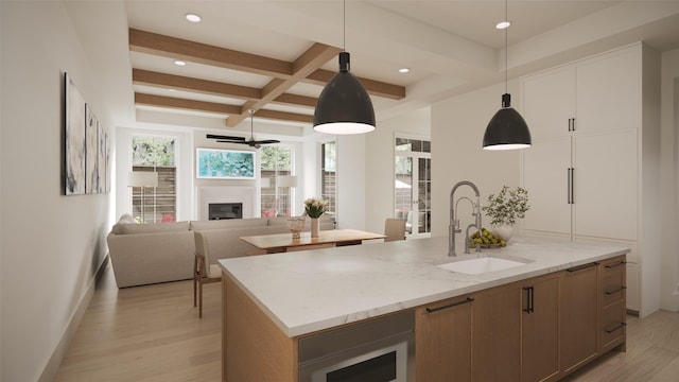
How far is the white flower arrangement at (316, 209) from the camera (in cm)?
410.5
